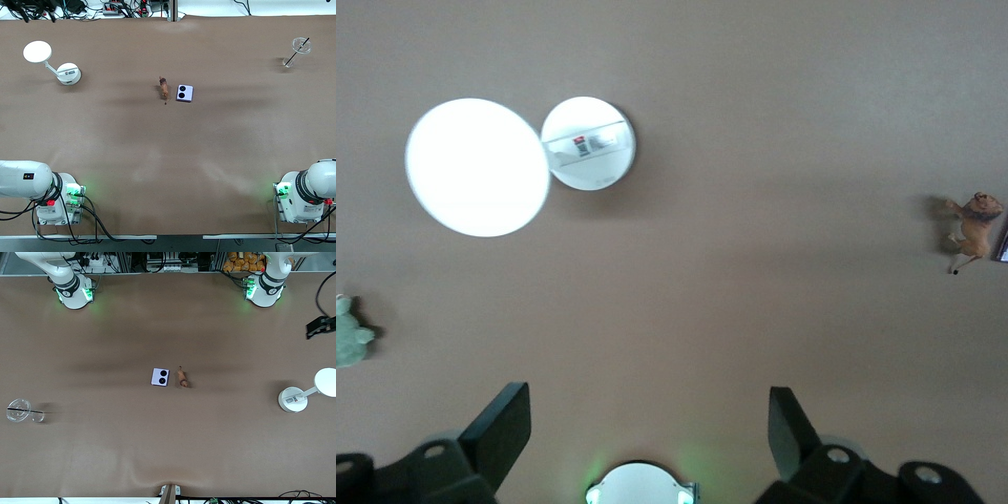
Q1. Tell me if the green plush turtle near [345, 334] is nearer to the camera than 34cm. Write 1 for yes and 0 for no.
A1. 0

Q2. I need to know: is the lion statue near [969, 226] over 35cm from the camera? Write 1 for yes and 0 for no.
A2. 1

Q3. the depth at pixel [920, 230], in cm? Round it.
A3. 58

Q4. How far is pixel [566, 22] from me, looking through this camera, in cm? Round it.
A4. 51

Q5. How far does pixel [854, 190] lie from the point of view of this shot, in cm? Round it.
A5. 56

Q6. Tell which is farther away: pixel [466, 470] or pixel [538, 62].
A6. pixel [538, 62]

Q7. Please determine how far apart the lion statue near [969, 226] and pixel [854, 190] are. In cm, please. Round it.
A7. 15

